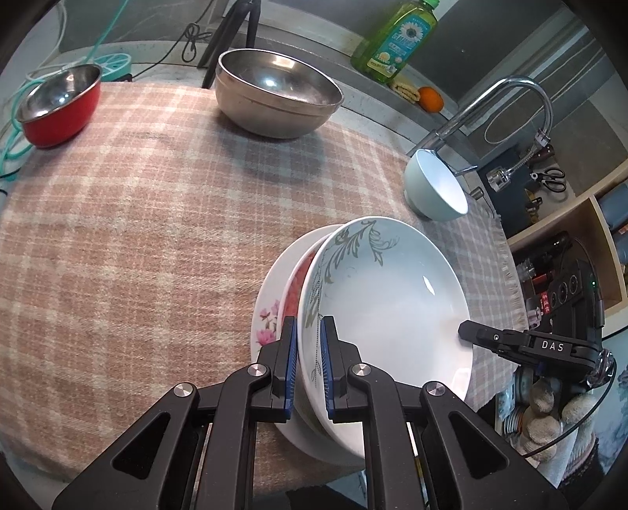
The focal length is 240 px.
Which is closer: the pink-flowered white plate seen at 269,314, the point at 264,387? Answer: The point at 264,387
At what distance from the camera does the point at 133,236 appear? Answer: 14.6 centimeters
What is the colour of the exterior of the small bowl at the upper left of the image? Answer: Red.
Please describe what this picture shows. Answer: A black two-jawed gripper is positioned at a stack of white and patterned plates on a table covered with a checked cloth, with several bowls, a tap and a green bottle nearby.
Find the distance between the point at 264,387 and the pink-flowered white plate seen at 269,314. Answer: 7.6 centimeters
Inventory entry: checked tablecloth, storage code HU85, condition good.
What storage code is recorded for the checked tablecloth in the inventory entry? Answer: HU85.
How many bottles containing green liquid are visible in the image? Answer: There is one bottle containing green liquid.
